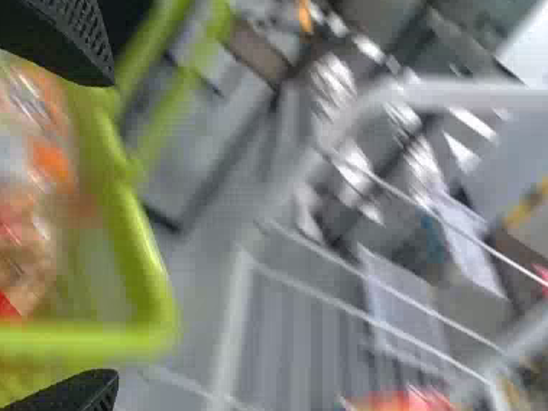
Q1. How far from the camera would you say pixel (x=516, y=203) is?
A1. around 2.25 m

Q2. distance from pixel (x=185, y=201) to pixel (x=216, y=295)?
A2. around 0.39 m

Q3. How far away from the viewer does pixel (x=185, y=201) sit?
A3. around 2.03 m

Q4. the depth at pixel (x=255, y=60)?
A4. around 2.14 m

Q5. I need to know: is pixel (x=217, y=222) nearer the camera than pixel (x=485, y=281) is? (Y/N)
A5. N

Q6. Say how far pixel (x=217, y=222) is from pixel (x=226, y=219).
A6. around 0.05 m

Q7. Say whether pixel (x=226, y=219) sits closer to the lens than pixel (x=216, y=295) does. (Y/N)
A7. N

